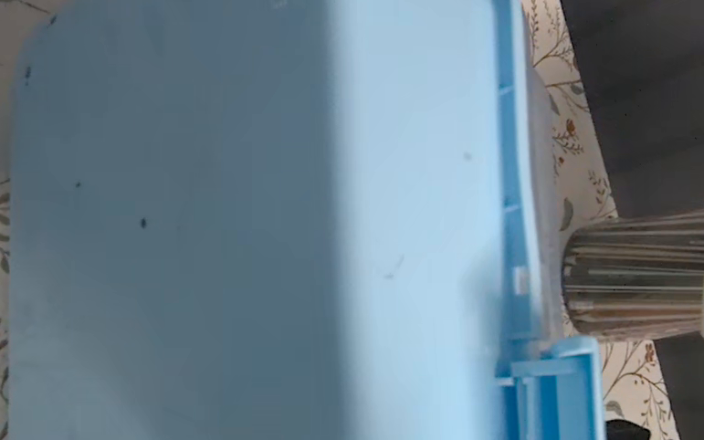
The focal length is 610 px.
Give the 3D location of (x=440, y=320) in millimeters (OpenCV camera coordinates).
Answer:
(20, 22, 136)

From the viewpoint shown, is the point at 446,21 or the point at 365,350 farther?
the point at 446,21

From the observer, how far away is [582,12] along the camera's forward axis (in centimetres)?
56.6

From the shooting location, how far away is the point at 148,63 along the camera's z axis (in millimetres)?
168

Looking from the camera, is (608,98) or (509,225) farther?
(608,98)

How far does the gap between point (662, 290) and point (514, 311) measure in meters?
0.281

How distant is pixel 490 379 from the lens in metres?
0.146

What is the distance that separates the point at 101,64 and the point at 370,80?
86 mm

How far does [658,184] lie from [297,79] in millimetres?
489

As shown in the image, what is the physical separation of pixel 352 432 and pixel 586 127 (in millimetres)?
439

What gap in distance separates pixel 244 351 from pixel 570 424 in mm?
77

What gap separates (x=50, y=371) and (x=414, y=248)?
11.4cm

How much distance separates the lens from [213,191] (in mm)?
145

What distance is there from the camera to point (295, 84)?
136 millimetres

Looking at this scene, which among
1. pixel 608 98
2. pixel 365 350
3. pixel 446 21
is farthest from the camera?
pixel 608 98

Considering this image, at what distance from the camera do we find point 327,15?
13.5cm

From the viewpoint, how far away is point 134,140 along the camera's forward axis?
16.6cm

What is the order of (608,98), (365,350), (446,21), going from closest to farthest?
(365,350), (446,21), (608,98)

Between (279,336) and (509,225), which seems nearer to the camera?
(279,336)

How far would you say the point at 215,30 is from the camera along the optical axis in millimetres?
153

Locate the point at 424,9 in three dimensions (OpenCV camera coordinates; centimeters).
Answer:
(1.7, -4.4, 15.5)

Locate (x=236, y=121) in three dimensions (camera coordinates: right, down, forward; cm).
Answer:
(-2.6, -1.9, 14.5)

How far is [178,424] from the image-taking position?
140mm
